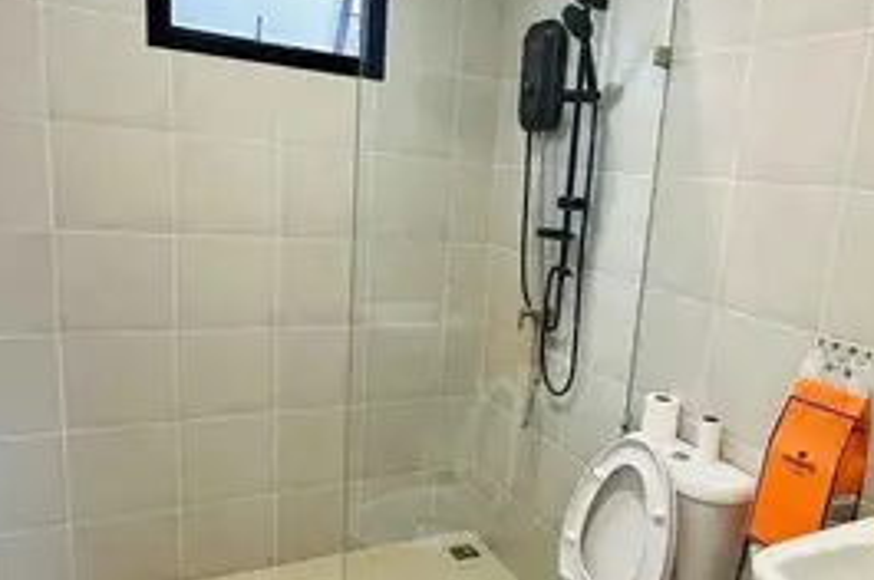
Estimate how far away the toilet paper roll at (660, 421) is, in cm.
185.6
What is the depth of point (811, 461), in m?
1.467
